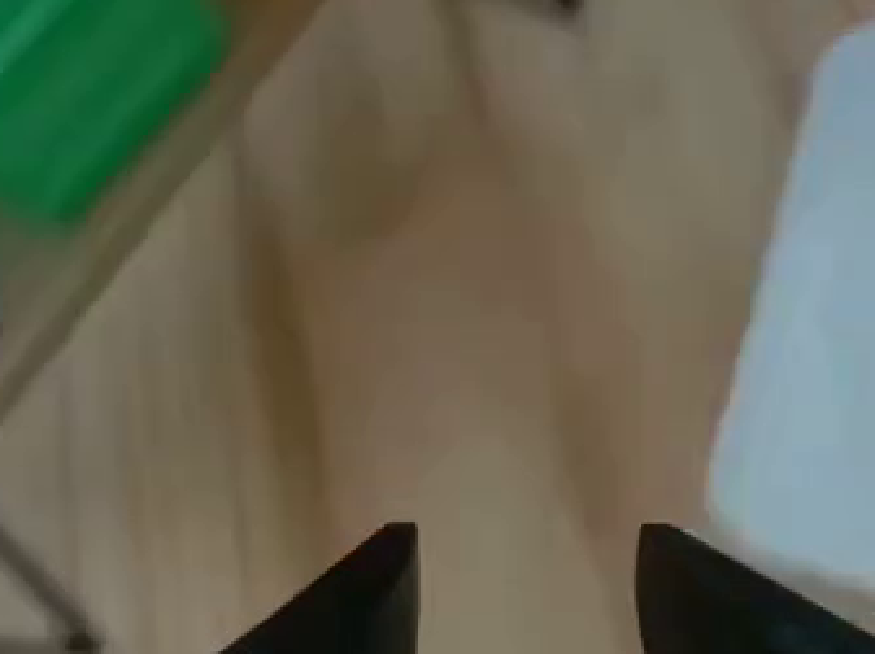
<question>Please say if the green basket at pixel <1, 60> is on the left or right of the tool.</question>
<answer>left</answer>
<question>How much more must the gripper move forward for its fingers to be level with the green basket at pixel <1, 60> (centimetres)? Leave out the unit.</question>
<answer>14.7</answer>
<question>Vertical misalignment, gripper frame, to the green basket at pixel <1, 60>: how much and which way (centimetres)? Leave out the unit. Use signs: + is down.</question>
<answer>-7.0</answer>
